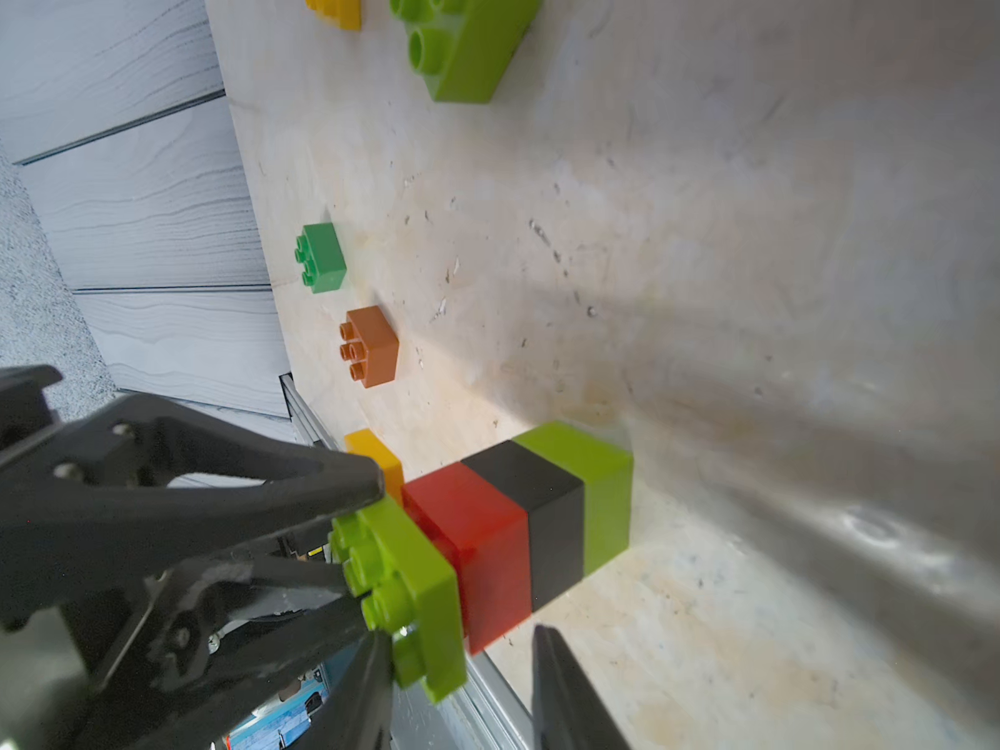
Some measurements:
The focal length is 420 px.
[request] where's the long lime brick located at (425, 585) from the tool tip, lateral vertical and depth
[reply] left by 9mm, up by 20mm, back by 4mm
